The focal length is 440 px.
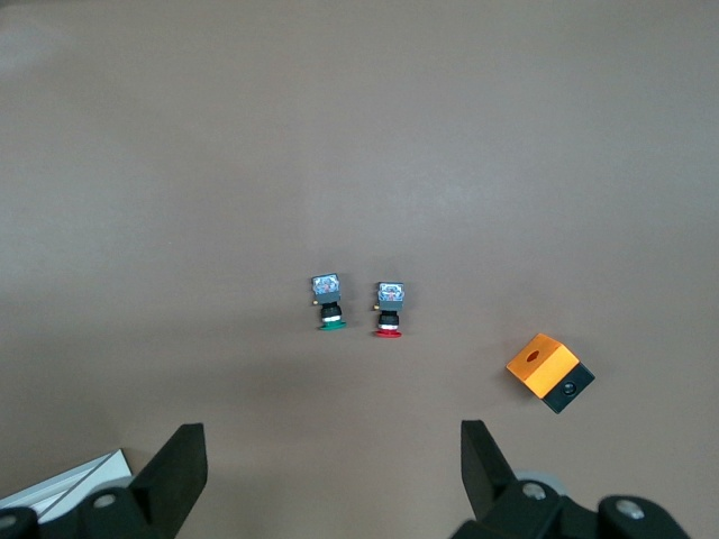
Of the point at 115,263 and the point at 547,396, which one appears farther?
the point at 115,263

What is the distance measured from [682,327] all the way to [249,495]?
0.700 meters

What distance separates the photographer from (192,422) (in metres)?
0.651

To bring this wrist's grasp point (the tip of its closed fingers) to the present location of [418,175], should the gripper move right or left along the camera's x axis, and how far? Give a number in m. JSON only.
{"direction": "right", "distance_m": 0.092}

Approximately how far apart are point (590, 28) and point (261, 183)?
0.515 metres

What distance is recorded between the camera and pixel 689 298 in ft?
2.093

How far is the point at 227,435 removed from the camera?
65.3 cm

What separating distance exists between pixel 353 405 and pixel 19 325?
509 millimetres

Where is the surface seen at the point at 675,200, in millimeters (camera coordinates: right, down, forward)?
(456, -103, 626)

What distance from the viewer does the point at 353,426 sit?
65.3cm

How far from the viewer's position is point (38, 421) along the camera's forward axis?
0.650 m

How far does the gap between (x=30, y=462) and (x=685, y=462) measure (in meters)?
0.999

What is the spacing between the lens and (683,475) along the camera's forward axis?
0.662 metres

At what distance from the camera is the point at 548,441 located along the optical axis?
0.657 meters

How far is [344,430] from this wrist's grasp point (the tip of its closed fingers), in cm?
52.2

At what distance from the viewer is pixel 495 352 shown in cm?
64.4

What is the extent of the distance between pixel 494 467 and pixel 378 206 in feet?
1.743

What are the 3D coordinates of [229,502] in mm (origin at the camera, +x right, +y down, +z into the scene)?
(-203, 355, 662)

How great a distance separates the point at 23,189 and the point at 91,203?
10.1cm

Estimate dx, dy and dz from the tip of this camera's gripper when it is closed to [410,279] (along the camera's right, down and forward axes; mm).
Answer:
(81, -48, 472)

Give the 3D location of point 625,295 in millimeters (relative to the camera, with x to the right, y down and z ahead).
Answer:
(389, 36, 638)

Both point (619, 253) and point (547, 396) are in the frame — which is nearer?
point (547, 396)

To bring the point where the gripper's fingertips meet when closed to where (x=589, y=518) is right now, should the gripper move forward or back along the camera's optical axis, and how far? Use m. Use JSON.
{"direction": "back", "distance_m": 0.063}

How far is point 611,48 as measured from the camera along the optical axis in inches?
23.98
